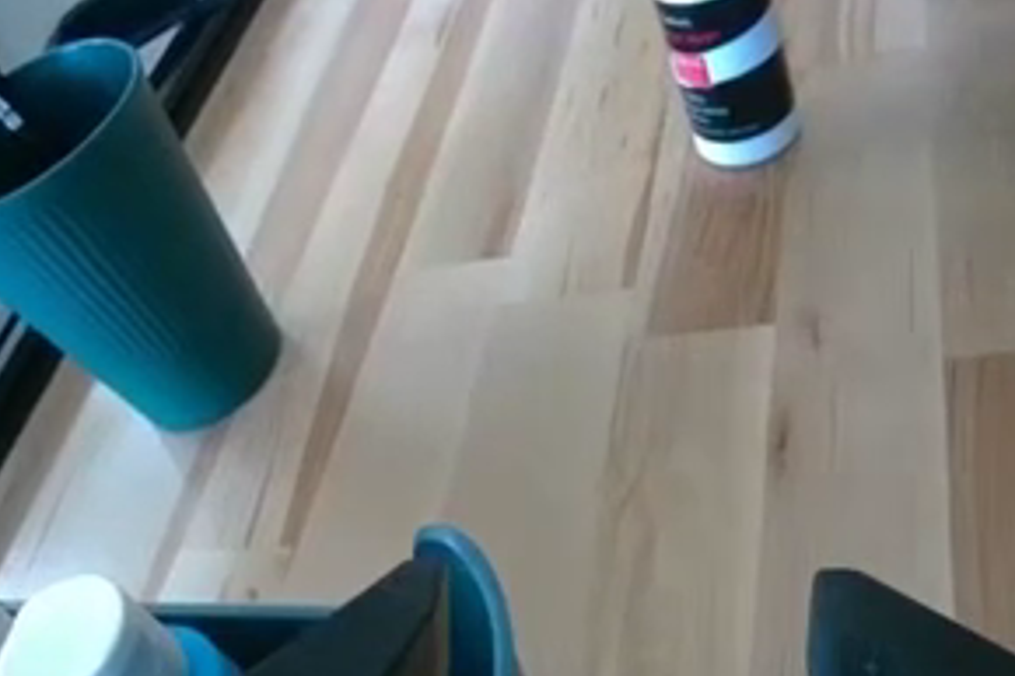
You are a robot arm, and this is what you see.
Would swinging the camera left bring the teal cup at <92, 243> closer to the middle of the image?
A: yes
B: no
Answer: A
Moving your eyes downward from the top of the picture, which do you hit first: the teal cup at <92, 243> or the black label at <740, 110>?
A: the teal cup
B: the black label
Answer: B
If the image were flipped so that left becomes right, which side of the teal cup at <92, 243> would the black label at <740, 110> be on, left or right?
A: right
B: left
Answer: B
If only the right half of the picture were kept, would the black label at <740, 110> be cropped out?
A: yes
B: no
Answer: B
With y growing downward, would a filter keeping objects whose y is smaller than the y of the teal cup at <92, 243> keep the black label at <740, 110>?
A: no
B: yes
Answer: B
